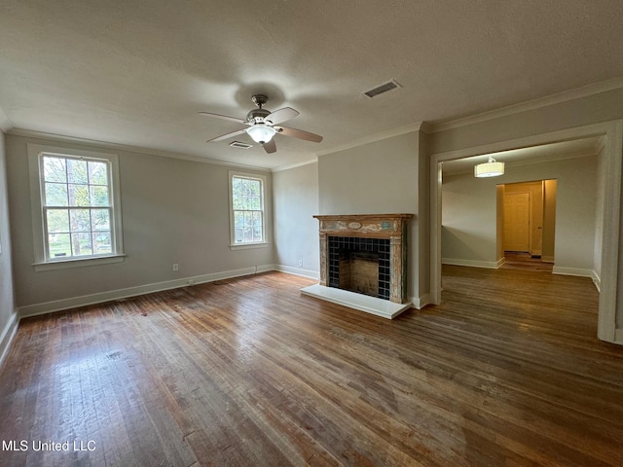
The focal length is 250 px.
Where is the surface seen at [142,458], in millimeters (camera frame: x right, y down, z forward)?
(-940, 1254, 1399)

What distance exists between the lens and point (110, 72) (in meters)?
2.12

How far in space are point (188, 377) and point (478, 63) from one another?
3.57m

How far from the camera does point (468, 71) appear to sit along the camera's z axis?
2191 mm

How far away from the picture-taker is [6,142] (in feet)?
11.1

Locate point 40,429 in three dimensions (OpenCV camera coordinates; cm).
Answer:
(-174, 126, 161)

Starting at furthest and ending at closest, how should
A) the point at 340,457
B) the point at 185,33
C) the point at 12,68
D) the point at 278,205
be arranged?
the point at 278,205
the point at 12,68
the point at 185,33
the point at 340,457

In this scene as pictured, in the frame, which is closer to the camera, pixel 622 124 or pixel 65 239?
pixel 622 124

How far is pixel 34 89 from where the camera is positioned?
238 centimetres

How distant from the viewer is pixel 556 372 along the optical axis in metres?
2.11

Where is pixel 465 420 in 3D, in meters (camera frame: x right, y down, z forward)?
(1.00, 1.21, 1.62)

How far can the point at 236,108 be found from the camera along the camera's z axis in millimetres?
2850

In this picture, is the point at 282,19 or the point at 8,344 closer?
the point at 282,19

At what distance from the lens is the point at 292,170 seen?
5910 millimetres

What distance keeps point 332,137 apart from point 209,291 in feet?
11.5

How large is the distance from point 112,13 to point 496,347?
4.06 metres

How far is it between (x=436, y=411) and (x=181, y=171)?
529cm

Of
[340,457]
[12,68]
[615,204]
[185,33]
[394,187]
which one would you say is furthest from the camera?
[394,187]

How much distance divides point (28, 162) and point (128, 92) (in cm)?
247

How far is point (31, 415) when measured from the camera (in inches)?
68.0

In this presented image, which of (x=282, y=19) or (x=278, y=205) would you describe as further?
(x=278, y=205)

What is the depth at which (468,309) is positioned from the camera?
3.54 m

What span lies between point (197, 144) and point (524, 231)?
9.82 meters
